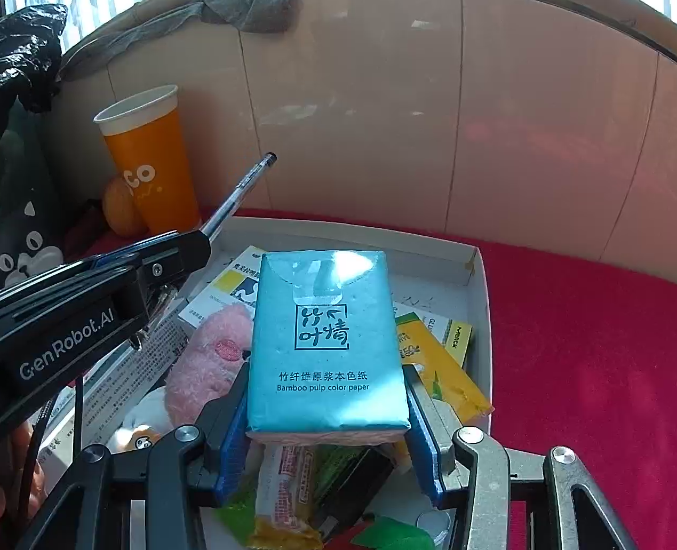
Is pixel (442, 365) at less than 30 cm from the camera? Yep.
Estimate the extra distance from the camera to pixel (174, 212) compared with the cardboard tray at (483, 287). 8.9 cm.
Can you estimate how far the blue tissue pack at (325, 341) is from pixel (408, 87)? 24.2 cm.
